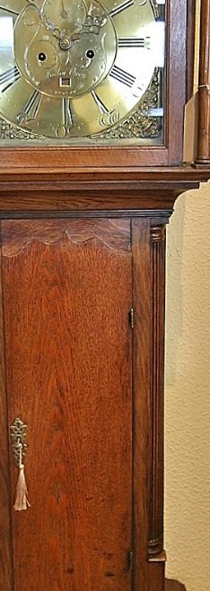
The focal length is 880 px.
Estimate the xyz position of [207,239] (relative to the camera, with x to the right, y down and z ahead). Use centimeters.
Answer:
(20, -11, 175)

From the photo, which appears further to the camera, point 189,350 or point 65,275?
point 189,350

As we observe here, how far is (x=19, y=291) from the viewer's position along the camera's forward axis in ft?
4.76

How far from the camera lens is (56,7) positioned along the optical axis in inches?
52.7

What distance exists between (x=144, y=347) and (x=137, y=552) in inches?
14.7

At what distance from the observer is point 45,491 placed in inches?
60.2

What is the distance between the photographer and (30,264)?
144 cm

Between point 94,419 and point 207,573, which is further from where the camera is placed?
point 207,573

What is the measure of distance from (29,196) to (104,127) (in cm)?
16

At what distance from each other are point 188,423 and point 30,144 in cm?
73

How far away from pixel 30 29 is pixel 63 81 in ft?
0.30

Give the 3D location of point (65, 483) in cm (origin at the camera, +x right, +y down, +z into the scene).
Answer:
(-7, 33, 153)

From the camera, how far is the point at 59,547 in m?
1.55

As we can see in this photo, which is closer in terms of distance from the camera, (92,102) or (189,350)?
(92,102)

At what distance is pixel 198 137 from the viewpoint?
1.36 metres

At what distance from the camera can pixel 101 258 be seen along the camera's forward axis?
1.45m

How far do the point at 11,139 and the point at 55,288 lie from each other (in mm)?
254

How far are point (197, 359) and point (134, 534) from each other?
40 cm

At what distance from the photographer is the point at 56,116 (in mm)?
1366

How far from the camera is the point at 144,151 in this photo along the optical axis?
1364 millimetres

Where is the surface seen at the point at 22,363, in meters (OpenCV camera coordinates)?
(-0.14, 0.11, 1.48)
